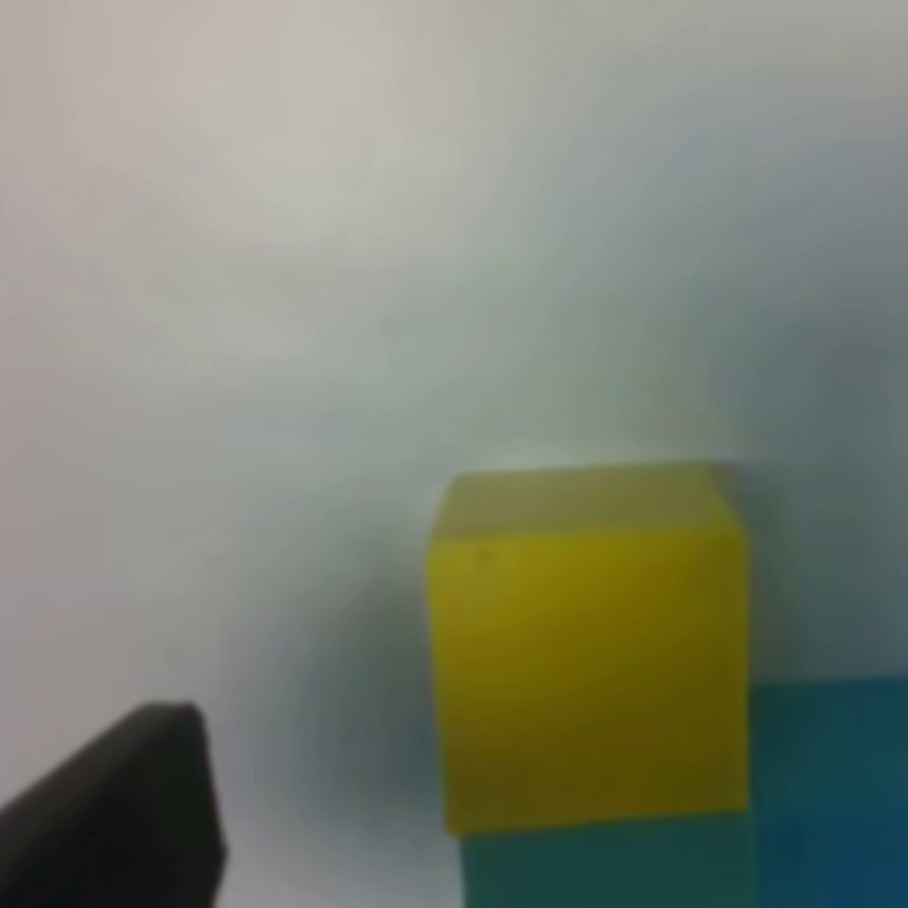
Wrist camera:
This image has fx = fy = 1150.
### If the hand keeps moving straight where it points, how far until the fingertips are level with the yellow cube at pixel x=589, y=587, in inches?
1.0 inches in the pointing direction.

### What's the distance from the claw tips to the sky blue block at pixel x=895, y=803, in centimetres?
That's about 5.6 centimetres.

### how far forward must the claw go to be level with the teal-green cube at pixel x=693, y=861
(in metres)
Estimated 0.021 metres.

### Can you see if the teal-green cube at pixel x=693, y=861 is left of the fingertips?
no

